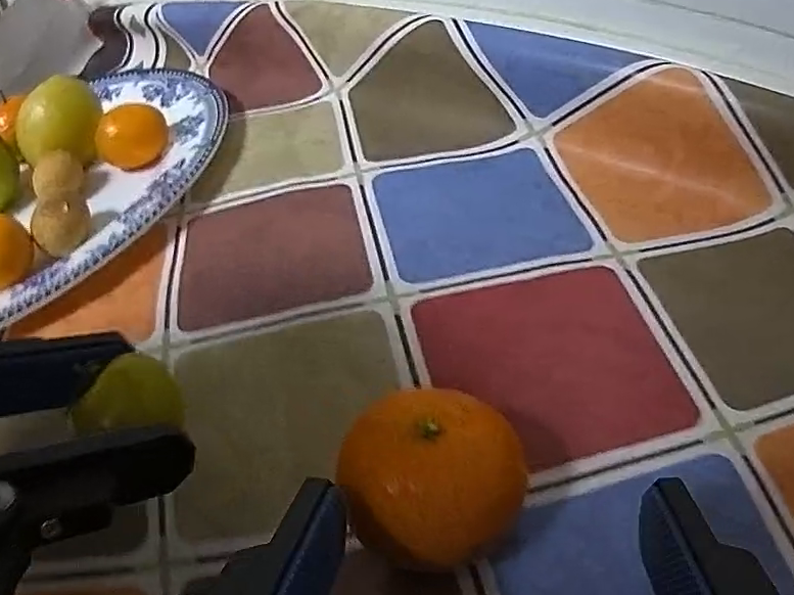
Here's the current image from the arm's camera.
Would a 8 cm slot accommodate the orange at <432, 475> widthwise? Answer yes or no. yes
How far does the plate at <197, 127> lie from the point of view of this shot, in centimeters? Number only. 26.5
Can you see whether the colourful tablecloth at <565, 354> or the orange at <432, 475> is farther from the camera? colourful tablecloth
